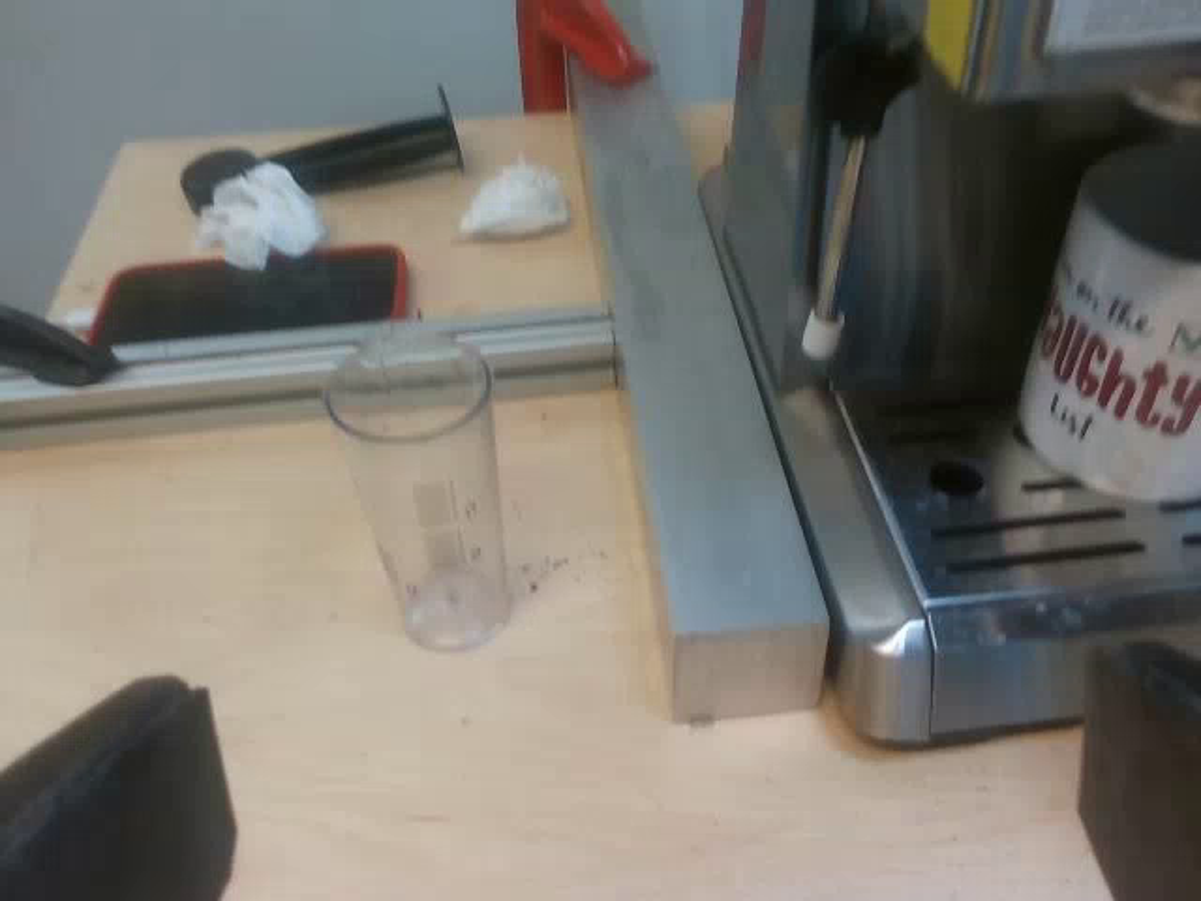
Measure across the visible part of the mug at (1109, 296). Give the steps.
True size ≈ 11.0 cm
Edges: (1109, 158), (1109, 494)
Size in the image = 494 - 158 = 336 px
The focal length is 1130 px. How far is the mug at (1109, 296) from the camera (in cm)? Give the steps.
Distance from the camera = focal length · true size / size in the image = 1130 · 11.0 / 336 = 37.0 cm
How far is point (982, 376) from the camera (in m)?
0.436
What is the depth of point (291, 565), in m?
0.451
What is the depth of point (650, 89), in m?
0.634
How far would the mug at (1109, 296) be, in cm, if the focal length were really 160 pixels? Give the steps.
Distance from the camera = focal length · true size / size in the image = 160 · 11.0 / 336 = 5.2 cm
